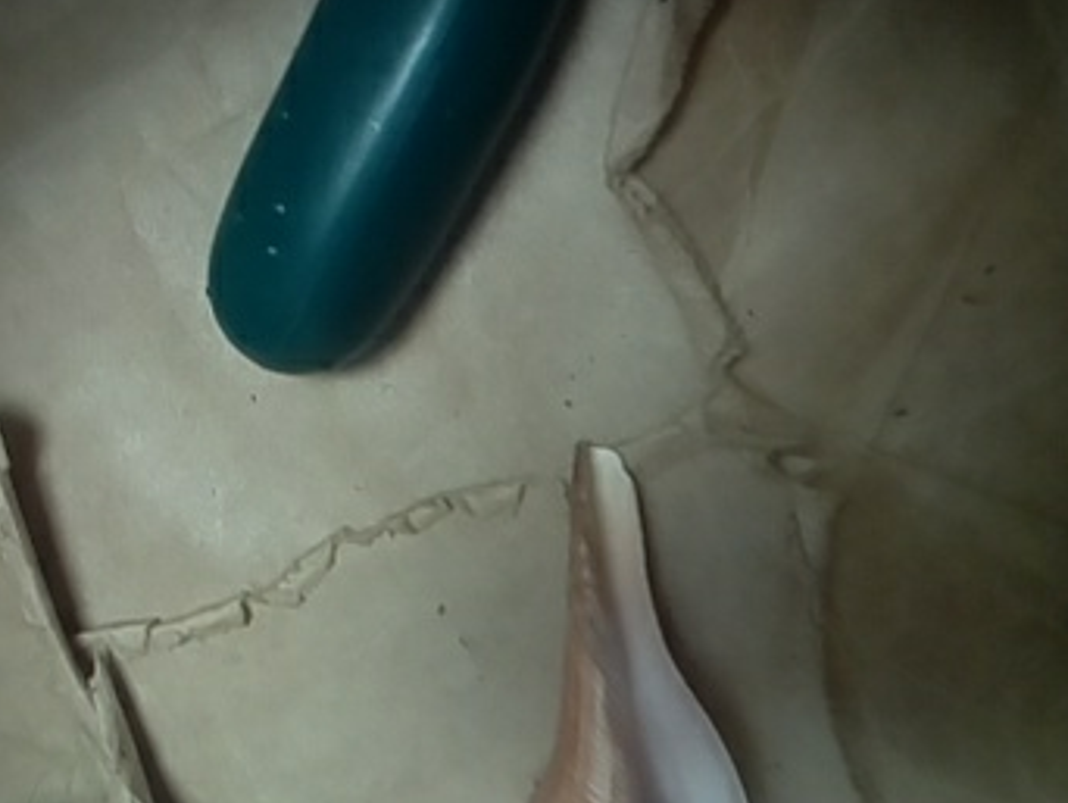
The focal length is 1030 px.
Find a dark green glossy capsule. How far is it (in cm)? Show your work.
Location: (438, 20)
Edge pixels: (302, 35), (504, 136)
Size in pixels = sqrt((504 - 302)^2 + (136 - 35)^2) = 226 px
Actual size: about 2.6 cm
Distance from the camera = focal length * actual size / size in pixels = 1030 * 2.6 / 226 = 11.8 cm
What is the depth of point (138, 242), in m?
0.144
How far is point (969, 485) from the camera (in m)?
0.134
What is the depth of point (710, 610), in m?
0.145
